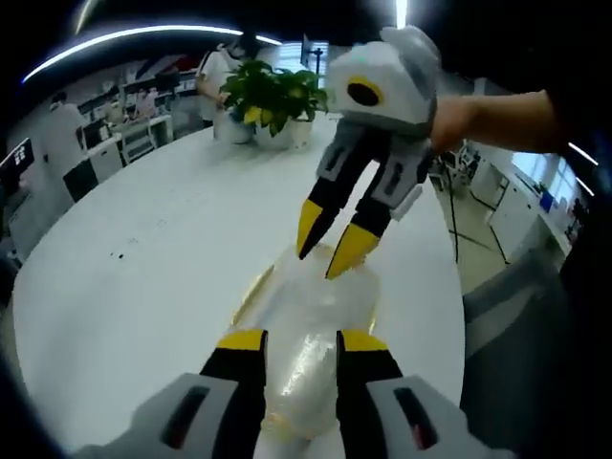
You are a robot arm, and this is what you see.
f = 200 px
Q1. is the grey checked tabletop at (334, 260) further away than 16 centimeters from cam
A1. The camera can't see the grey checked tabletop from here.

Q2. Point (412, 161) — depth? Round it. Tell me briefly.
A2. Approximately 12 centimeters.

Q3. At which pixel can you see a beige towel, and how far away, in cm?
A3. I can't answer that: there isn't a beige towel in the photo.

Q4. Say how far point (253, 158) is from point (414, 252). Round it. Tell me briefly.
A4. Around 52 centimeters, point to point.

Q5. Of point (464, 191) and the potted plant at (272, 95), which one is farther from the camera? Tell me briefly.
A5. Looks like point (464, 191).

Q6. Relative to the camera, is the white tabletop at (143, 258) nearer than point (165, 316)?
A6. No

